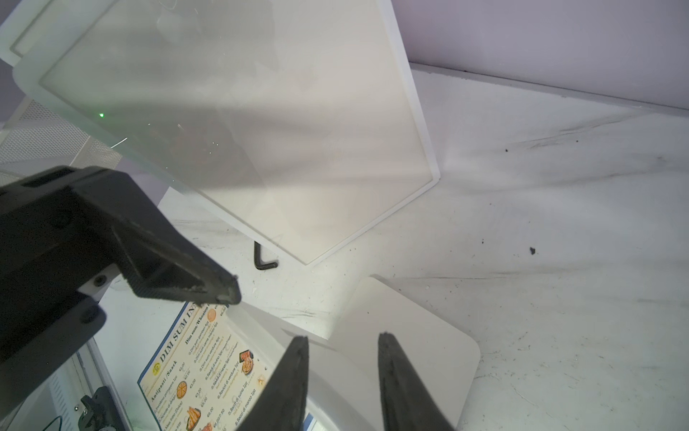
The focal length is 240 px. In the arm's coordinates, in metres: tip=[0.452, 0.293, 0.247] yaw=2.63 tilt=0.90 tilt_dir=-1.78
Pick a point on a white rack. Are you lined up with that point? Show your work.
White rack: at (418, 335)
Going straight down, the gripper lands at: (407, 326)
Error right in the image ≈ 0.012 m
Error up in the image ≈ -0.008 m
Image right, in the arm's axes = (cos(yaw), sin(yaw)) = (cos(2.63), sin(2.63)) = (-0.872, 0.490)
Image up, in the arm's axes = (-sin(yaw), cos(yaw)) = (-0.490, -0.872)
Move = error right × image right + error up × image up = 0.012 × (-0.872, 0.490) + (-0.008) × (-0.490, -0.872) = (-0.007, 0.013) m
New position = tip + move = (0.452, 0.293) + (-0.007, 0.013) = (0.445, 0.306) m
Length of the move = √((-0.007)² + 0.013²) = 0.015 m
Lined up (within 0.02 m)? 0.015 < 0.02, so yes
